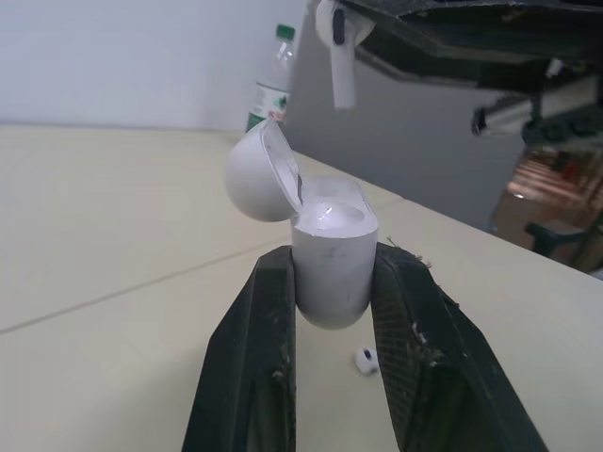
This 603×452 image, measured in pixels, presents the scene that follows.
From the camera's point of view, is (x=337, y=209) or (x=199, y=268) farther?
(x=199, y=268)

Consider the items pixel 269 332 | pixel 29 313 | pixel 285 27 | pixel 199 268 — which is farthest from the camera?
pixel 285 27

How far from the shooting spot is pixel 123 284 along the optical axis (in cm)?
25.8

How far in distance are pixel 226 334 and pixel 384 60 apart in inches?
3.53

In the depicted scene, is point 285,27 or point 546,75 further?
point 285,27

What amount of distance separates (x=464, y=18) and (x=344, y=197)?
1.75 inches

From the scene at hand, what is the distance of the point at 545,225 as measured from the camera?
894mm

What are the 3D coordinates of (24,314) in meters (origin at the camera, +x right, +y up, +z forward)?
(-0.160, -0.052, 0.211)

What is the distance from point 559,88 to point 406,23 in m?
0.057

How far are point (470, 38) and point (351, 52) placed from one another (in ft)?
0.104

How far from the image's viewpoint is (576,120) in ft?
0.326

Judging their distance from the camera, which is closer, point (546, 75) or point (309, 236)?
point (309, 236)

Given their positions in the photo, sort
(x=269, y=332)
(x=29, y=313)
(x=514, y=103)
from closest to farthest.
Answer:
(x=269, y=332) → (x=514, y=103) → (x=29, y=313)

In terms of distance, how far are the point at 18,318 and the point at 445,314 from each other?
238 mm

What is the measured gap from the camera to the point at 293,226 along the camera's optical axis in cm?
8.4

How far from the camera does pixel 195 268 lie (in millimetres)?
298

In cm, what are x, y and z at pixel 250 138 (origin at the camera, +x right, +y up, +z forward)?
(-1.1, 1.9, 8.0)

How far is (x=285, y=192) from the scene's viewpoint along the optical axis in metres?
0.080

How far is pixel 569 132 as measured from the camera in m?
0.103

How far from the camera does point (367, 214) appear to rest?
8.4 cm

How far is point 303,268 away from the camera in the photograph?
0.084m

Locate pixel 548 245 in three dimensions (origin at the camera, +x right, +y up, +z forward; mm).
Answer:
(580, -47, 862)
